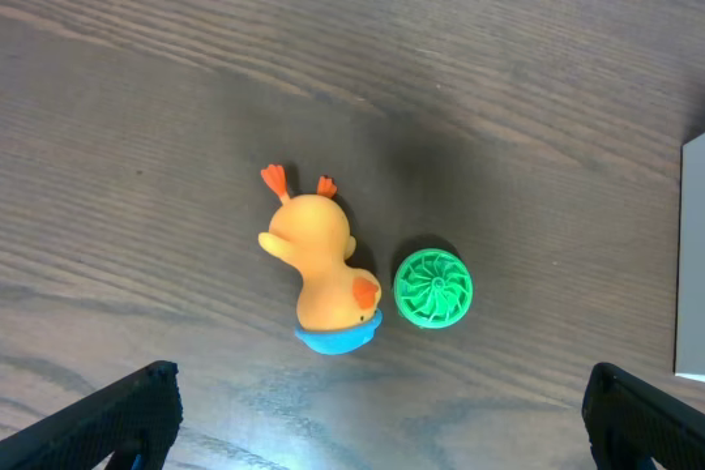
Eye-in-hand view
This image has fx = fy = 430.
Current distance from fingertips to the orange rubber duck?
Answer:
0.169 meters
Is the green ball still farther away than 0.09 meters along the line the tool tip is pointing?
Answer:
yes
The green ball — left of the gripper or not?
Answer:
no
